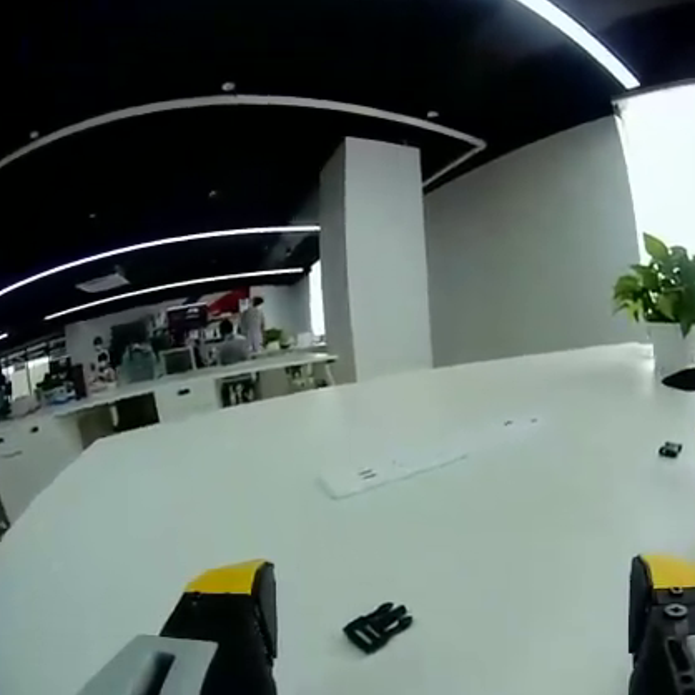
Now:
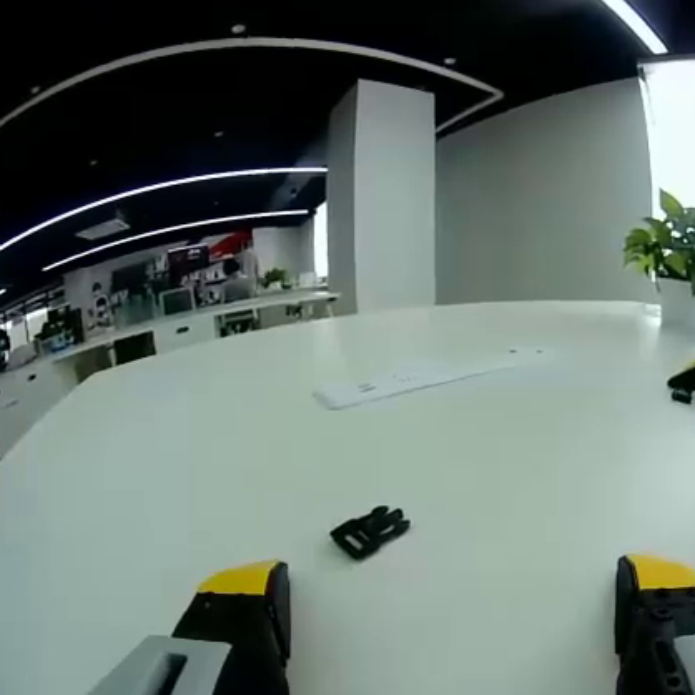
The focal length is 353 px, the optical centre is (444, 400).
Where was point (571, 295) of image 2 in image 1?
[565, 343]
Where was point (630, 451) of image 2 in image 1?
[622, 526]
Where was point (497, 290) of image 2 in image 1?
[492, 343]
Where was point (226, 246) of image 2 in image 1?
[224, 305]
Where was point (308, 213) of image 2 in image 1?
[303, 271]
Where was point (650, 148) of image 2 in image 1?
[632, 187]
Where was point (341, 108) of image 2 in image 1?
[330, 167]
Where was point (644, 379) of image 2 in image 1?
[639, 434]
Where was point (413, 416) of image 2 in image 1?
[413, 504]
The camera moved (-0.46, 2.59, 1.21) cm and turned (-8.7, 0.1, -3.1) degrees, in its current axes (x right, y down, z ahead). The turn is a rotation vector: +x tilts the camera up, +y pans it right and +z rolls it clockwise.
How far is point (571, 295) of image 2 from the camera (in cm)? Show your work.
Match in image 1: (565, 343)
Lens distortion: too large to triangulate
Estimated depth ≈ 245.9 cm
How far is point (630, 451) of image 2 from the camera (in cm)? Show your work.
Match in image 1: (622, 526)
Lens distortion: too large to triangulate
Estimated depth ≈ 20.2 cm
